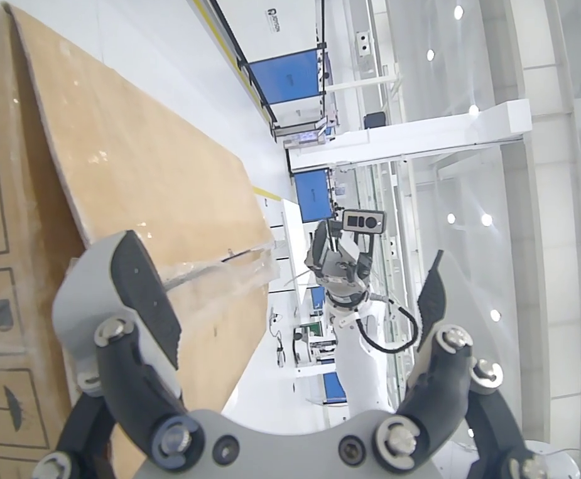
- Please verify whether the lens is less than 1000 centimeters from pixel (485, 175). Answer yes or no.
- Yes.
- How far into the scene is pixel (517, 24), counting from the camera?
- 403.1 centimeters.
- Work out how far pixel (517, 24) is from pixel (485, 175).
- 228.1 centimeters.
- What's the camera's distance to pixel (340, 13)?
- 524.5 centimeters.
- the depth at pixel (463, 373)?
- 7.4 centimeters.
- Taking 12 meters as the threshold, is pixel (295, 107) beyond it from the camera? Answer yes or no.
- No.
